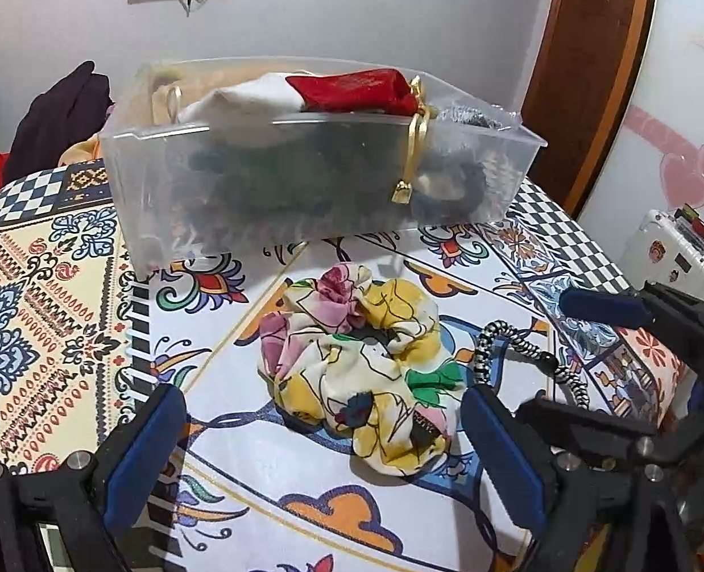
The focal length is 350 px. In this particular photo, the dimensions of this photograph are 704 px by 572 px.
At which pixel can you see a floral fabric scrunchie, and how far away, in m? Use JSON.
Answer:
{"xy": [358, 372], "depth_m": 0.118}

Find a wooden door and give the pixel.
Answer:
(591,36)

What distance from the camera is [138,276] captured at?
0.146 metres

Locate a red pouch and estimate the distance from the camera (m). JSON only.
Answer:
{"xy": [358, 86], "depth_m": 0.147}

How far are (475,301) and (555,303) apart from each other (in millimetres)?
67

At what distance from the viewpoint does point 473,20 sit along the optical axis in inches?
57.89

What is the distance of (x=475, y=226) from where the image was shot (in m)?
0.239

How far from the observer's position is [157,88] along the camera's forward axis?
0.672 feet

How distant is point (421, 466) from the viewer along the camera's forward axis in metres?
0.106

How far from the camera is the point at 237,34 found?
114.8 cm

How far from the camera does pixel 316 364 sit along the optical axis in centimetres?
11.7

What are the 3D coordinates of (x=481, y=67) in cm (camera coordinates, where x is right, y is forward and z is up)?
(81.9, 172.6, 132.1)

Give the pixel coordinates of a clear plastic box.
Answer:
[311,173]

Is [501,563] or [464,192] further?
[464,192]

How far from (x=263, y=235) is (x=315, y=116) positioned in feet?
0.215

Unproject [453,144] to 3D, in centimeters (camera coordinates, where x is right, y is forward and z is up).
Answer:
(5.5, 17.1, 7.5)

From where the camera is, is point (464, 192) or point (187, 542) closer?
point (187, 542)

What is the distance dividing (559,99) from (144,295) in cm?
235.1

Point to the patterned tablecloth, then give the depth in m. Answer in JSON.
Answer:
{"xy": [38, 332], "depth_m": 0.114}

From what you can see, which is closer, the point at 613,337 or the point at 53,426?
the point at 53,426

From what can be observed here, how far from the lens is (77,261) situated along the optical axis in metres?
0.148

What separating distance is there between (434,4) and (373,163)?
1888mm
